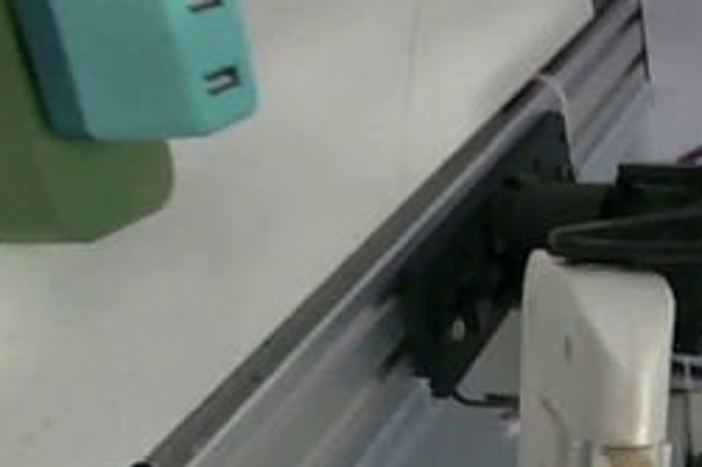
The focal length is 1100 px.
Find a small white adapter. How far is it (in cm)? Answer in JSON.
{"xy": [597, 325], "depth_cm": 17.0}
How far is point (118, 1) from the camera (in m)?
0.235
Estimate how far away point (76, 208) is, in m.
0.274
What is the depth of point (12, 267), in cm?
29.1
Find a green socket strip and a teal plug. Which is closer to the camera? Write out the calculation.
Green socket strip: pixel (37, 185), depth ≈ 26.6 cm
Teal plug: pixel (138, 46), depth ≈ 23.8 cm
Compare the depths: 23.8 < 26.6
Closer to the camera: teal plug
